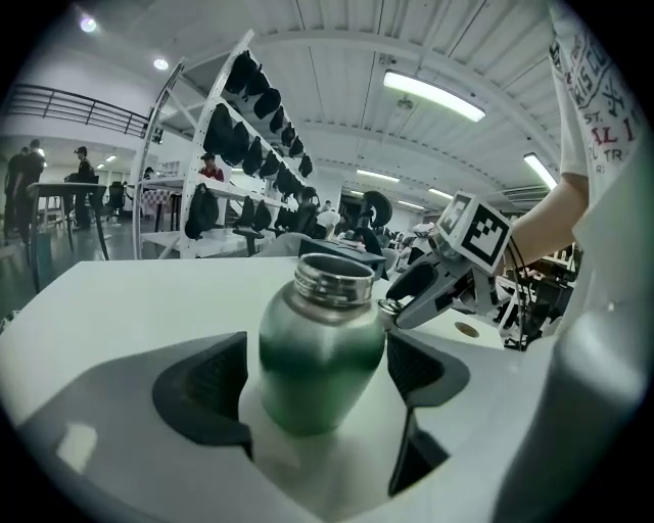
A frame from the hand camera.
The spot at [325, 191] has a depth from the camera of 178.7 inches.
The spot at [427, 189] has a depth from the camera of 161.1 inches.
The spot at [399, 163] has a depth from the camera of 140.3 inches.
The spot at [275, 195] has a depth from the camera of 63.2 inches.
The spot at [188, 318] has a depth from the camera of 5.9 inches.
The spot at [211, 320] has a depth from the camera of 6.4 inches.
